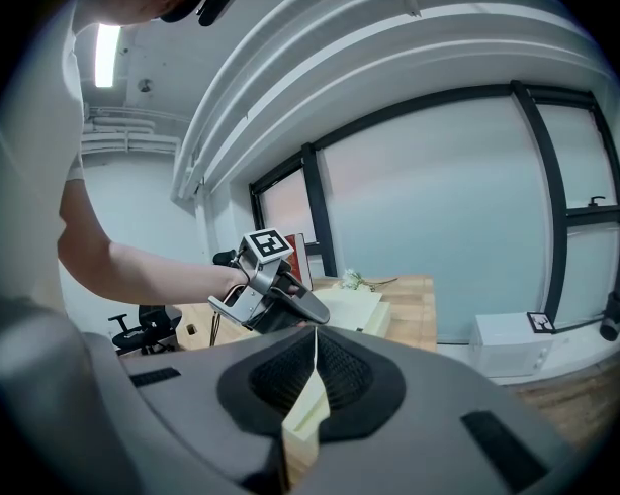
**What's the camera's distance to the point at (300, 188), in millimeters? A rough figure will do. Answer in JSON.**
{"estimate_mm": 1381}

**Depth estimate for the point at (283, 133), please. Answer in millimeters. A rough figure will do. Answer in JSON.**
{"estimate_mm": 991}

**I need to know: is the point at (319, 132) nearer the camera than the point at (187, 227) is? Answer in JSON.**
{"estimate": true}

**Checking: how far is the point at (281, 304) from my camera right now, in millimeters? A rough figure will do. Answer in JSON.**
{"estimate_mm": 244}

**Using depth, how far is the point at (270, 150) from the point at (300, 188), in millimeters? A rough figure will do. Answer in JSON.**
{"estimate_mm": 435}

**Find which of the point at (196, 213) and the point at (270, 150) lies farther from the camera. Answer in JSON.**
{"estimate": "point at (196, 213)"}

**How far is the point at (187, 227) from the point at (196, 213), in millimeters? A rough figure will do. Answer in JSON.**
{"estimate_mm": 348}

